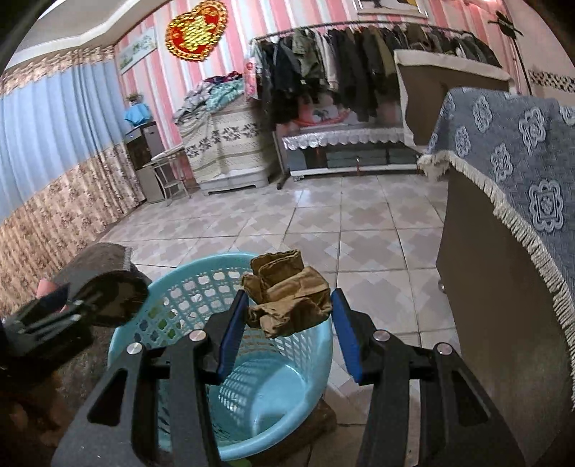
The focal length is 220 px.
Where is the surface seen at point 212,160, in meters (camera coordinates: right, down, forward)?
(-0.682, -0.683, 1.842)

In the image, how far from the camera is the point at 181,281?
28.2 centimetres

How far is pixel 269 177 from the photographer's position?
2.008 metres

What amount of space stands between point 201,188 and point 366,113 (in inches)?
65.21

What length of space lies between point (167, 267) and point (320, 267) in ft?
2.998

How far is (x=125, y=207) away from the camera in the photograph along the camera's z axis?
2322mm

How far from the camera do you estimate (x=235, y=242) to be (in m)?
1.274

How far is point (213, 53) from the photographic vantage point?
63.91 inches

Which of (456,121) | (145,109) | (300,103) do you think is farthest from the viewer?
(145,109)

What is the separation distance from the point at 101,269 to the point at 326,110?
2.053 metres

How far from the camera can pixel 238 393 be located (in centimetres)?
32.0

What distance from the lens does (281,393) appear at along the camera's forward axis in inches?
12.25

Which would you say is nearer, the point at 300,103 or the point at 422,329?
the point at 422,329

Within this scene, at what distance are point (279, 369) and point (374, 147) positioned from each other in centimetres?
173.0

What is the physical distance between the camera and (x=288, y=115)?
5.430 feet

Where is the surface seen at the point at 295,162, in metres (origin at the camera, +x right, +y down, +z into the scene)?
(0.065, -0.635, 1.846)

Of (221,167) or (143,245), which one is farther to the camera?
(221,167)
